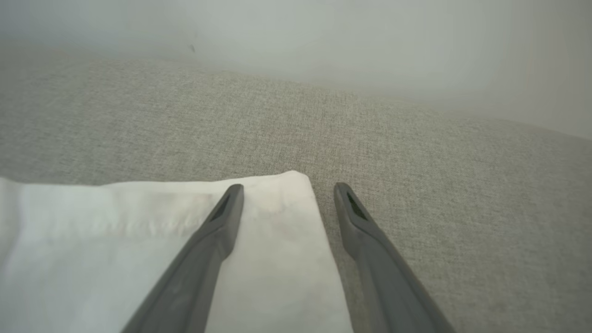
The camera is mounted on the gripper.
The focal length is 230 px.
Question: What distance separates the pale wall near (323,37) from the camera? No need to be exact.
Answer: 287 millimeters

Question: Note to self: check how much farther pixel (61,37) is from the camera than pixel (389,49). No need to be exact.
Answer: 44 millimeters

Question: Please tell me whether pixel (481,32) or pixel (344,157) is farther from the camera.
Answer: pixel (481,32)

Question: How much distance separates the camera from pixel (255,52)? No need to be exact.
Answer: 317 millimeters

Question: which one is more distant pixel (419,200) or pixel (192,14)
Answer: pixel (192,14)

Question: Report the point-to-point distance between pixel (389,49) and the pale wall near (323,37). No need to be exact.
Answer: 86 millimeters

